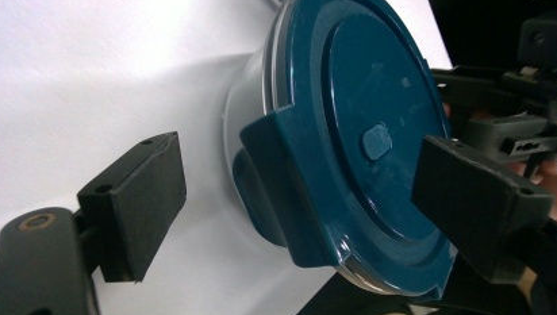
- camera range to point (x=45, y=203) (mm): 95
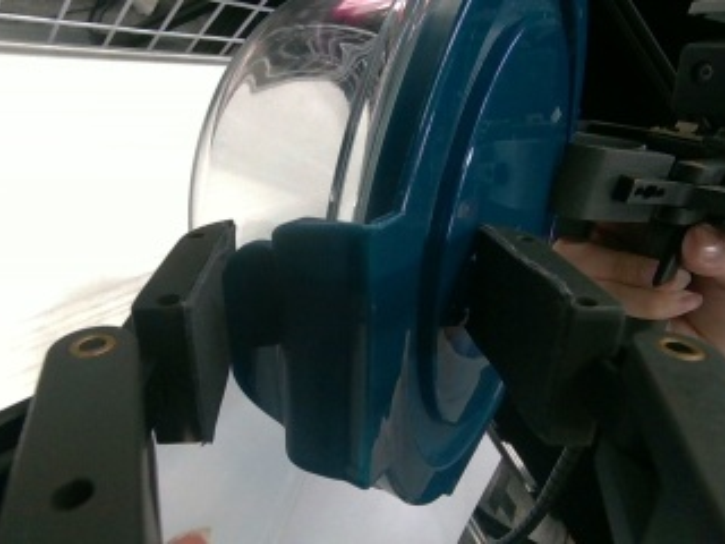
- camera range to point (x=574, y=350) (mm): 84
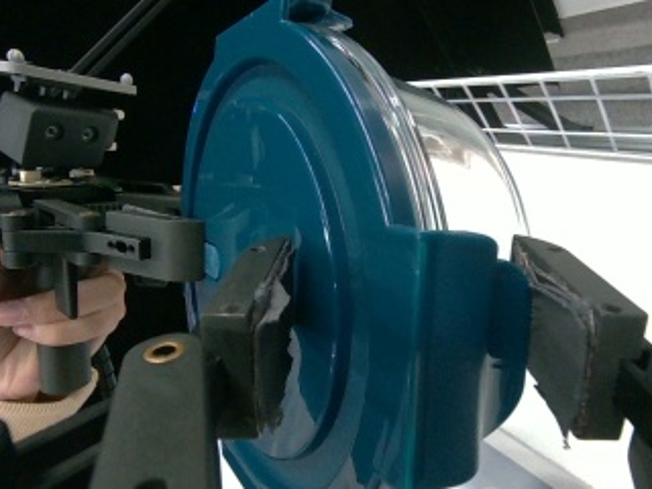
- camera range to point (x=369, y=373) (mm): 81
